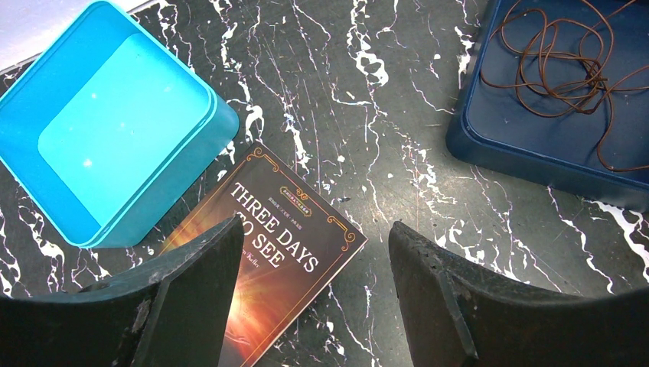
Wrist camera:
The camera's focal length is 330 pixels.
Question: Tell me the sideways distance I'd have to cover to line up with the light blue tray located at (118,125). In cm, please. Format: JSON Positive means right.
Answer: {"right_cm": -21.8}

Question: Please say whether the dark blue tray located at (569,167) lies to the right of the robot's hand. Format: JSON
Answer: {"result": true}

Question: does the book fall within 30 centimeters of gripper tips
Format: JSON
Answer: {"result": true}

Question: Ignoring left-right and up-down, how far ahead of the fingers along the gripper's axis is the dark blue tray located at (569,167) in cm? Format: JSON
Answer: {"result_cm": 8.1}

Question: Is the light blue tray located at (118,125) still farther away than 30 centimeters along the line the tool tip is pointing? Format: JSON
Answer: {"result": false}

